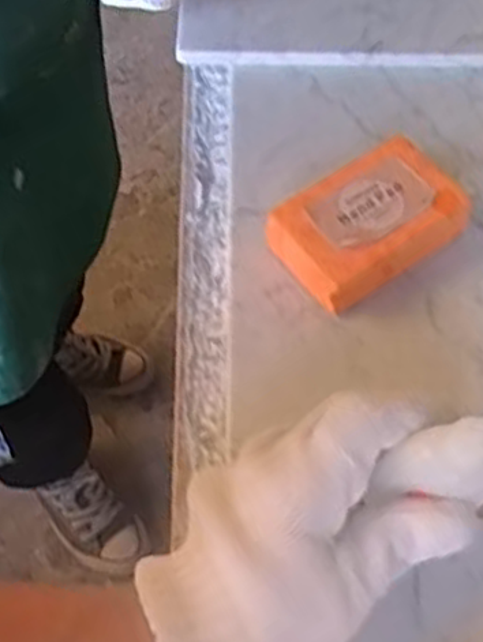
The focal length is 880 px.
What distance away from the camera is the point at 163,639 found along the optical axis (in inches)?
12.62

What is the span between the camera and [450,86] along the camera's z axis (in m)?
0.55

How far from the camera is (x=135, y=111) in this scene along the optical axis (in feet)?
5.61

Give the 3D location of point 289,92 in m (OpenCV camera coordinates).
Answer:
(0.030, -0.143, 0.546)

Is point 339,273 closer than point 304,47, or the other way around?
point 339,273

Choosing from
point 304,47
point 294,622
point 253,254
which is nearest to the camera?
point 294,622

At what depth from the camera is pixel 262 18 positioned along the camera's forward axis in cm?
57.0

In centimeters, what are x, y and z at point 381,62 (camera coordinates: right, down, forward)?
(8.9, -16.5, 55.8)

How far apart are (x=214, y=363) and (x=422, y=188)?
0.14 metres

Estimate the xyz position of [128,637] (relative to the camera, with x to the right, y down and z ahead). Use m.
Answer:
(-0.041, 0.114, 0.325)

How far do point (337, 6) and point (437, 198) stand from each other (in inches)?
7.51

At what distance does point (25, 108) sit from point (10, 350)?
8.58 inches

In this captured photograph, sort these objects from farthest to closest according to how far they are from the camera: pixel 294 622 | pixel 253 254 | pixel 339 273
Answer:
pixel 253 254 → pixel 339 273 → pixel 294 622

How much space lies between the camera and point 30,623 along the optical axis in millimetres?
321

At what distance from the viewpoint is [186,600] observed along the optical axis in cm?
32.5

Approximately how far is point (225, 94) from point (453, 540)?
1.063 ft

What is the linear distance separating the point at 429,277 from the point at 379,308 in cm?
3.6

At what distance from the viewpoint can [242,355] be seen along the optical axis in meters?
0.44

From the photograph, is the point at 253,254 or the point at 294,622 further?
the point at 253,254

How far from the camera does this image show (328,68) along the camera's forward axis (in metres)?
0.55

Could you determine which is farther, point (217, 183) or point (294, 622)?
point (217, 183)

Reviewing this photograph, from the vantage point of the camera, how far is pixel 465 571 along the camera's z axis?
0.38 m

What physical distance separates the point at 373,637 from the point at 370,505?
58 millimetres
